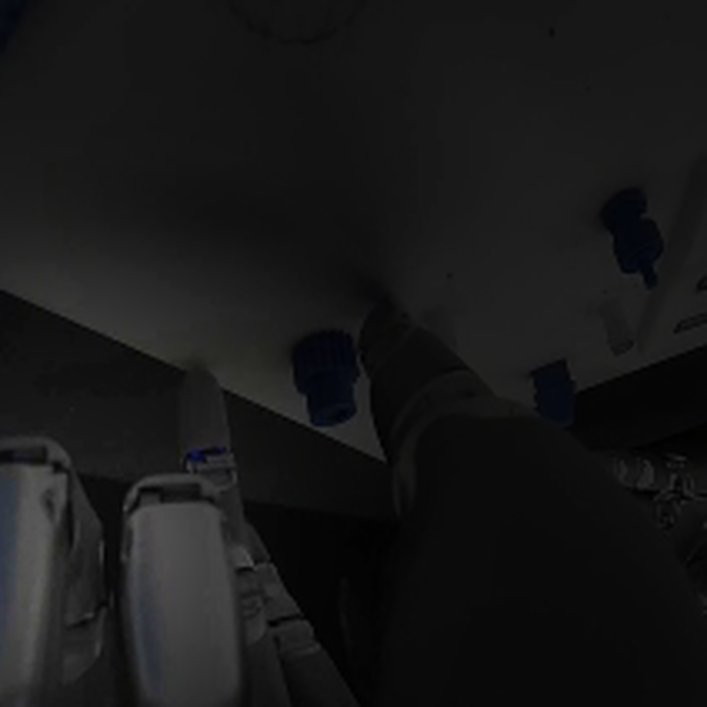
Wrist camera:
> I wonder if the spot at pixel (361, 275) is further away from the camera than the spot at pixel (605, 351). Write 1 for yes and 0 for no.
0
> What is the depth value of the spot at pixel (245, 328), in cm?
13.1 cm
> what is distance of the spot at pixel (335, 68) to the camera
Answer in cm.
7.3 cm
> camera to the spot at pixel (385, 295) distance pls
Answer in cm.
13.3 cm
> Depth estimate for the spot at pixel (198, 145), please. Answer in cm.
7.8 cm
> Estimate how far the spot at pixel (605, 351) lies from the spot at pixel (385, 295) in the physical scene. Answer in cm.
14.0 cm
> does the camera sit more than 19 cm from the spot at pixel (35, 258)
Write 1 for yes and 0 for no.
0
